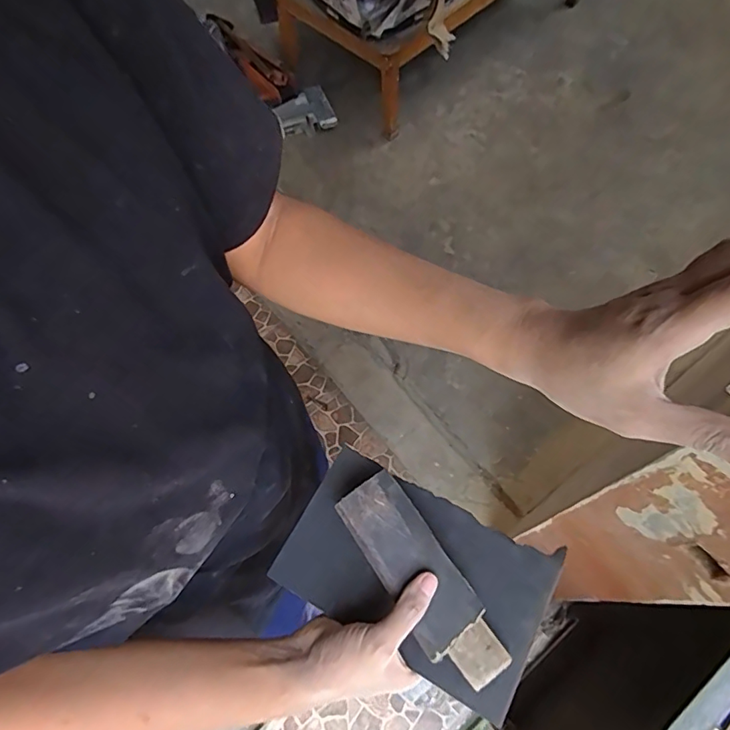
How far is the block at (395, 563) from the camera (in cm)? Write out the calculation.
Opposite edges: (359, 486), (490, 682)
Actual span ~ 19.9 cm
Span in the image = sqrt((490 - 359)**2 + (682 - 486)**2) = 236 px
Focal length ~ 500 px
Depth = focal length * actual span / span in the image = 500 * 19.9 / 236 = 42.2 cm
